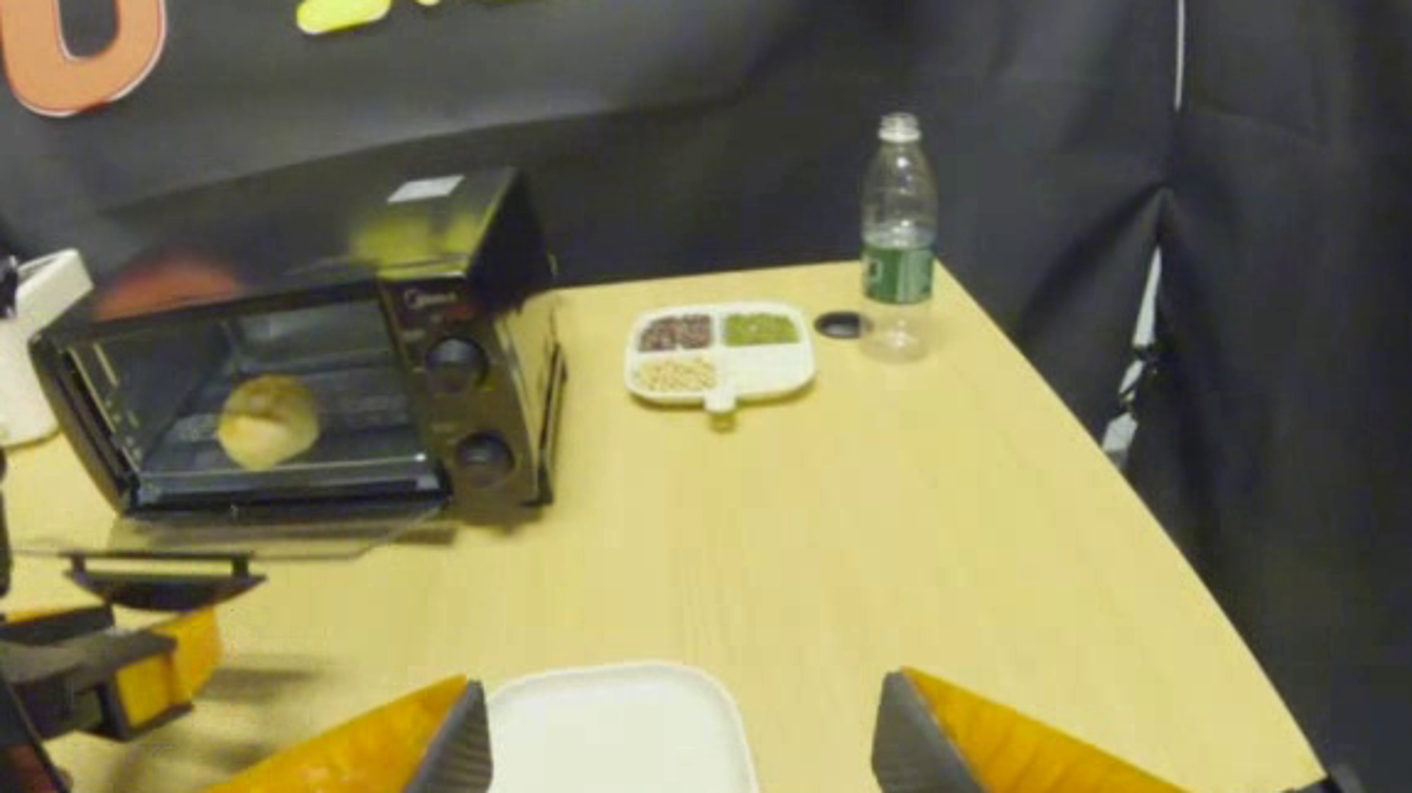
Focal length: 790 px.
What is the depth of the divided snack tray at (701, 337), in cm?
66.2
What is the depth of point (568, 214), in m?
0.93
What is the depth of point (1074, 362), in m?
1.06
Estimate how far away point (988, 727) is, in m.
0.11
